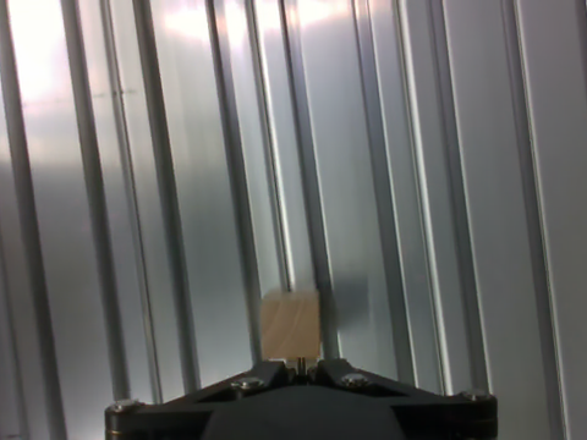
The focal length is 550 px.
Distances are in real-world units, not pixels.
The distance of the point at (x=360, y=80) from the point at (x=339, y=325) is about 5.4 inches.
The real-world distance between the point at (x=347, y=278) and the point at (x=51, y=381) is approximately 7.0 inches.
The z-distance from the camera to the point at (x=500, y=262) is 12.0 inches.
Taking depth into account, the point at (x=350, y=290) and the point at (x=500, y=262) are 3.3 inches apart.
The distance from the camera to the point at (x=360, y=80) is 12.0 inches.
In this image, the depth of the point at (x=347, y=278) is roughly 12.2 inches.
